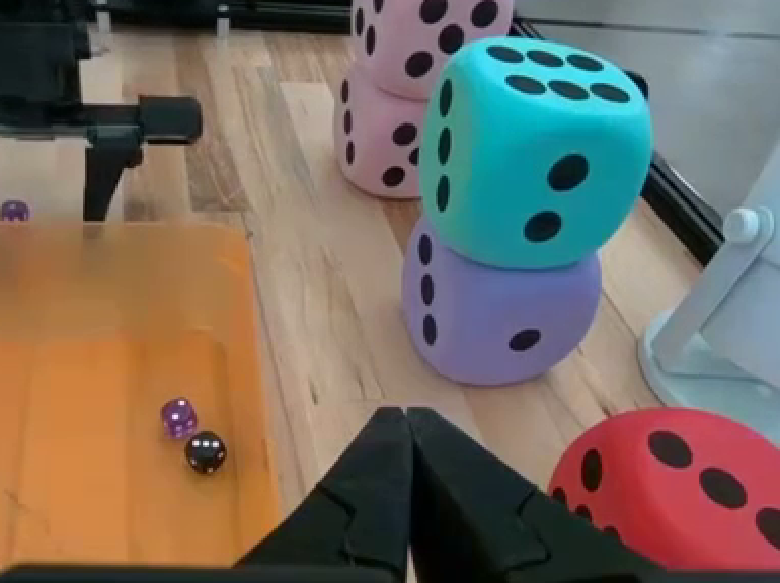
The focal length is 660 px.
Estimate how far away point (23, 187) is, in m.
0.426
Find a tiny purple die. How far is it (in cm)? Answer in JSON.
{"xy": [177, 418], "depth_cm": 30.9}
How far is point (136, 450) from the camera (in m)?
0.305
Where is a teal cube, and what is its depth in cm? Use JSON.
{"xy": [535, 148], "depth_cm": 26.2}
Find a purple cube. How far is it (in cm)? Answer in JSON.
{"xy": [495, 314], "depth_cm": 32.2}
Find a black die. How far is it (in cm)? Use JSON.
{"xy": [205, 452], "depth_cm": 29.6}
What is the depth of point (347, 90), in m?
0.458
